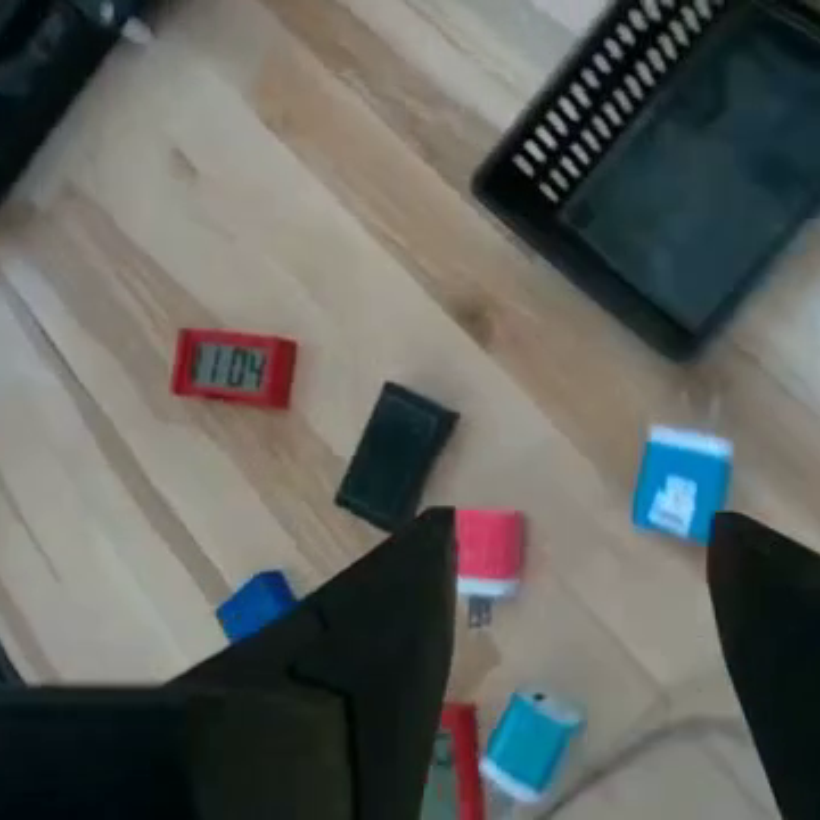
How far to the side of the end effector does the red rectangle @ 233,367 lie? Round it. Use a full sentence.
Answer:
The sideways correction needed to align the end effector with the red rectangle @ 233,367 is 15 cm to the left.
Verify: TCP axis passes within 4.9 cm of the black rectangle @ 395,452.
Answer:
no
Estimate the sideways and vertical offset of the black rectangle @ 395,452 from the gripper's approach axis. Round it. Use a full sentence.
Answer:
The alignment correction needed for the black rectangle @ 395,452 in the gripper's frame is 6 cm to the left and 8 cm down.
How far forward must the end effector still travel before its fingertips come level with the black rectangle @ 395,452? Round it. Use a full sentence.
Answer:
The approach depth from the fingertips to the black rectangle @ 395,452 is about 21 cm.
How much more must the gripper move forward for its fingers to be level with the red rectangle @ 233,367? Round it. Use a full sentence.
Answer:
The fingertips would come level with the red rectangle @ 233,367 after a forward move of 26 cm.
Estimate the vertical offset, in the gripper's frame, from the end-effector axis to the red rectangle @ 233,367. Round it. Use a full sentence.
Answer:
The gripper's vertical error to the red rectangle @ 233,367, expressed in its own frame, is 5 cm down.
